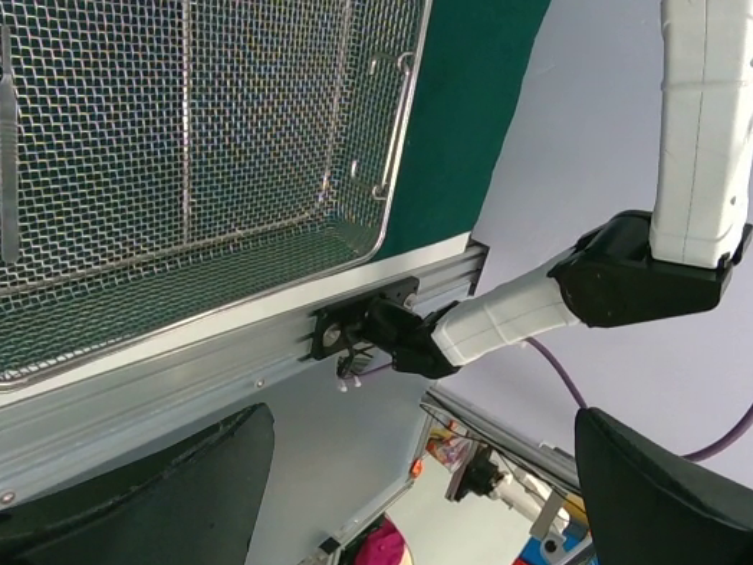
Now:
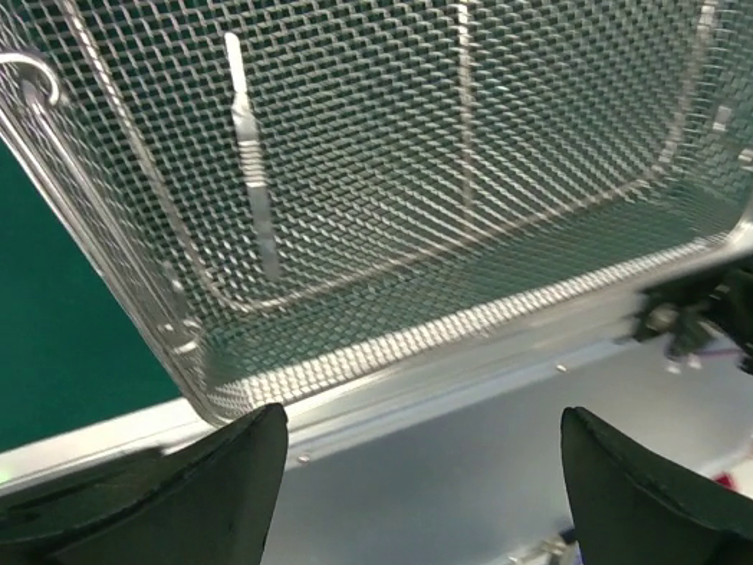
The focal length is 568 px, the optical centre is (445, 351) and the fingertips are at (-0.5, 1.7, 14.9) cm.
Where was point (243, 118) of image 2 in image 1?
[4, 98]
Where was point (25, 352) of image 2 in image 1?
out of view
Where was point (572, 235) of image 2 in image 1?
[265, 250]
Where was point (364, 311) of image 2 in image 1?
[89, 307]
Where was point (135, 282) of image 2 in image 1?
out of view
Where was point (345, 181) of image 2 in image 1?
[88, 175]
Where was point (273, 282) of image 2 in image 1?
[7, 267]
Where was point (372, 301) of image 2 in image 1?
[100, 298]
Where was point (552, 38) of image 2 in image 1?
[247, 81]
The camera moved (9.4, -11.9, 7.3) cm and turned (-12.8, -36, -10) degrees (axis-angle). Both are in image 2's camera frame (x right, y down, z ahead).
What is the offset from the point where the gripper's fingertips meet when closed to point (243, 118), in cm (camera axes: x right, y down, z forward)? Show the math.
In image 1: (4, 98)
Lens distortion: small
With the camera's turn undone = (4, 98) rotated by (12.8, 36, 10) degrees = (456, -39)
Parallax in x = 456 - 243 = 213 px
Pixels from centre = 456 - 445 = 11 px
Depth = (focal length × move right - pixels from centre × move ahead) / parallax = (568 × 9.4 - 11 × 7.3) / 213 = (5339.2 - 80.3) / 213 = 5258.9 / 213 = 24.7 cm
Right of the camera = (x - centre x) × depth / focal length = (243 - 445) × 24.7 / 568 = -8.8 cm
Down from the camera = (y - centre y) × depth / focal length = (118 - 351) × 24.7 / 568 = -10.1 cm
Offset = (right, down, depth) - fingertips = (-8.8, -10.1, 24.7) - (-0.5, 1.7, 14.9) = (-8.3, -11.8, 9.8) cm
Between the fingers? no
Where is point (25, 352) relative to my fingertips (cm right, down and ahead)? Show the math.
In image 1: out of view, so can't triangulate
Depth ≈ 29.2 cm
Right of the camera ≈ -22.0 cm
Down from the camera ≈ 0.1 cm
Offset = (right, down, depth) - fingertips = (-22.0, 0.1, 29.2) - (-0.5, 1.7, 14.9) = (-21.5, -1.6, 14.3) cm
Between the fingers? no
